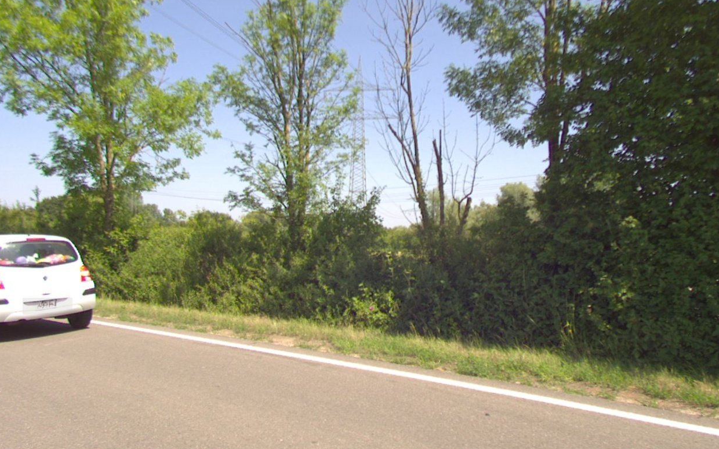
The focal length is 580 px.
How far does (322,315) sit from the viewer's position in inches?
390

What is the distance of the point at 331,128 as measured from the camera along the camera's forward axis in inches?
438

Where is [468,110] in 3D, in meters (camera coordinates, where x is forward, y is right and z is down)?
(9.72, 1.83, -1.87)

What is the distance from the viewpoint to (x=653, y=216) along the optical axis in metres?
7.02

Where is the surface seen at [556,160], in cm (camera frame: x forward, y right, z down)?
(776, 266, -84)

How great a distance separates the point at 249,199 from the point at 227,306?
2117mm

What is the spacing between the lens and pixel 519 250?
796 centimetres

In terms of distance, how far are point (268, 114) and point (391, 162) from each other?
283 centimetres

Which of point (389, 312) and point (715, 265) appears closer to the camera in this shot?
point (715, 265)

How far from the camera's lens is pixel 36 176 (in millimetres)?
15222

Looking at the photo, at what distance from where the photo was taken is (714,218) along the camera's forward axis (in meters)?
6.34

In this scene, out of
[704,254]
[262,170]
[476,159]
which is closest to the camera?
[704,254]

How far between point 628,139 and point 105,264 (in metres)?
12.4

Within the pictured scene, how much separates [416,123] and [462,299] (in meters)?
3.38

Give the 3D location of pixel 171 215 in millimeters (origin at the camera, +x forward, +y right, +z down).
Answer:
(14534, -4697, -220)

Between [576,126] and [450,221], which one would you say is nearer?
[576,126]

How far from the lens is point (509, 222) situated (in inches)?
329

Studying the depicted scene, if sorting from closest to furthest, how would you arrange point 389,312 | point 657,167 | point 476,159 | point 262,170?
point 657,167, point 389,312, point 476,159, point 262,170

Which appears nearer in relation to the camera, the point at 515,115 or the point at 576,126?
the point at 576,126

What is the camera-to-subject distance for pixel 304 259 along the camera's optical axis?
10.9m

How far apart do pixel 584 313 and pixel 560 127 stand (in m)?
2.45

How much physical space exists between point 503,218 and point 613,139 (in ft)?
6.64

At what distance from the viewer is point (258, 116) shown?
1168cm
